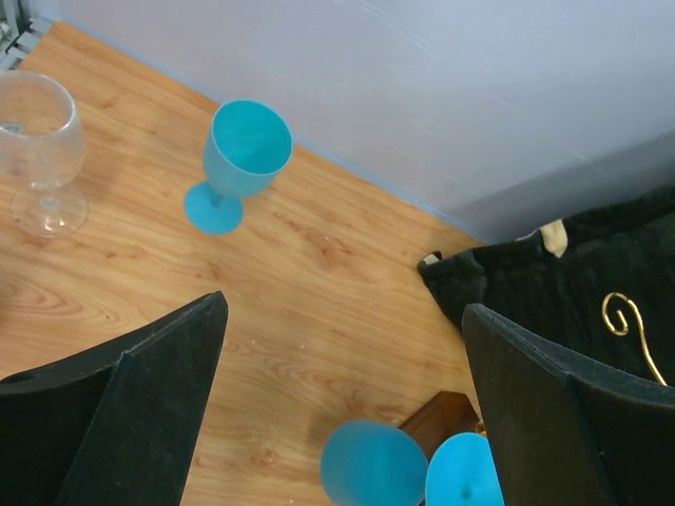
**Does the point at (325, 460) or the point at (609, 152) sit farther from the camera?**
point at (609, 152)

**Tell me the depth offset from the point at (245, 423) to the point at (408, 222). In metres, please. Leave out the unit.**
0.23

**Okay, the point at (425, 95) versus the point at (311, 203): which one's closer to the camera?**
point at (425, 95)

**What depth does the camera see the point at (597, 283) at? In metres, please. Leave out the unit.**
0.51

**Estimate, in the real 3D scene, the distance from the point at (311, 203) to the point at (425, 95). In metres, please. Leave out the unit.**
0.22

